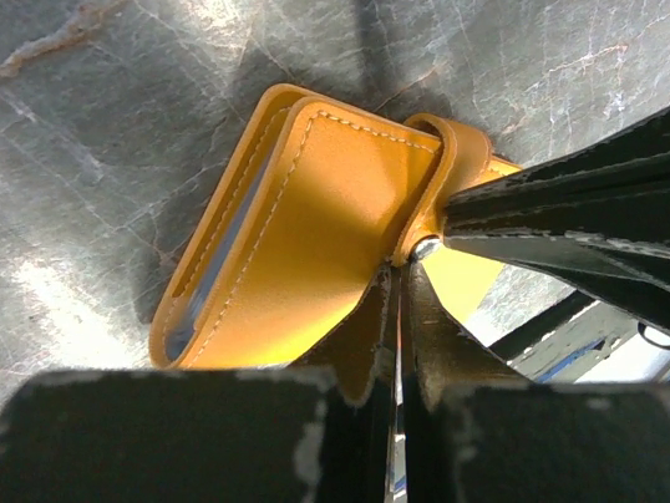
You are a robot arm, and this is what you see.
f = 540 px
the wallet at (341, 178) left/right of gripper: left
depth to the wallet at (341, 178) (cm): 11.8
